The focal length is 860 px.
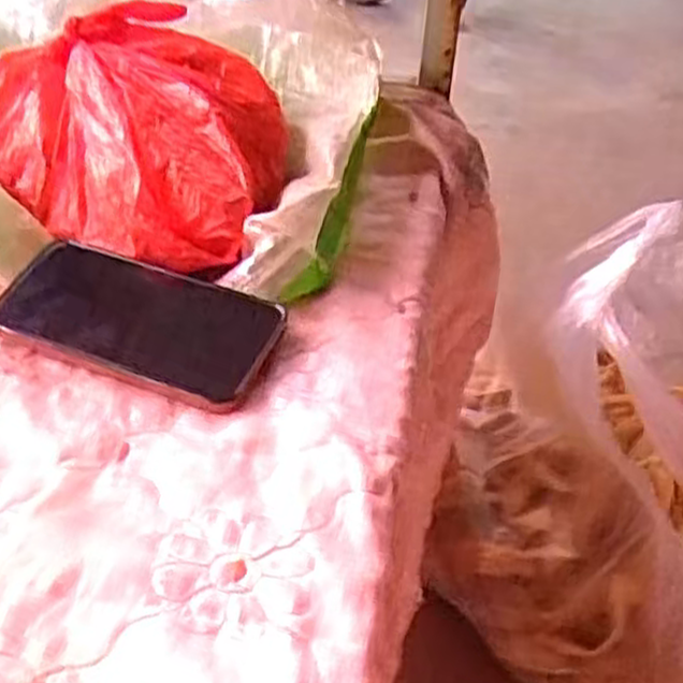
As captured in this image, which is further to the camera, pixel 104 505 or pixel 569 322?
pixel 569 322

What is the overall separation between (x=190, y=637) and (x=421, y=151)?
16.52 inches

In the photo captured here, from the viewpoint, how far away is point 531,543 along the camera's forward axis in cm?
70.6

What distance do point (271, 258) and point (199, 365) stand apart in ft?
0.265

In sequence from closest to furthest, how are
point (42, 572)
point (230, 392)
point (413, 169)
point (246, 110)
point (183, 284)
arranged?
point (42, 572), point (230, 392), point (183, 284), point (246, 110), point (413, 169)

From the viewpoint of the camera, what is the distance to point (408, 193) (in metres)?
0.625

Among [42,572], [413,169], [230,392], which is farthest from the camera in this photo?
[413,169]

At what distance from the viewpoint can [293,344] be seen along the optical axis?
0.498 meters

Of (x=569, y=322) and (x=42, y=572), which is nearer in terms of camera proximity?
(x=42, y=572)

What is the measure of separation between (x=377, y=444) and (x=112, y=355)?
0.154 metres

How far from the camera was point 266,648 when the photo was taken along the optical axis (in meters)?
0.354

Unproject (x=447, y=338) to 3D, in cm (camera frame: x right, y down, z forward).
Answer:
(8.4, -0.2, 68.0)

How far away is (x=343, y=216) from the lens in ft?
1.862

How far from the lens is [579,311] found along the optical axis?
1.682ft

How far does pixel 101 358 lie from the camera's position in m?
0.472

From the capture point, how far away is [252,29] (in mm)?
704

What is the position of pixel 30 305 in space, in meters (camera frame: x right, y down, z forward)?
(-0.180, -0.021, 0.498)

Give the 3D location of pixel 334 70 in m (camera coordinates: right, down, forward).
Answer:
(-0.006, -0.215, 0.684)

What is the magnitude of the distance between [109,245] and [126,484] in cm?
17.0

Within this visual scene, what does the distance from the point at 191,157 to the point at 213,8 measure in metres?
0.223

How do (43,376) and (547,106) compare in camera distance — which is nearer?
(43,376)

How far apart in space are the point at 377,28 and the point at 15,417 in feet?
4.773

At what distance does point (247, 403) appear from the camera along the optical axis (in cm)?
45.8
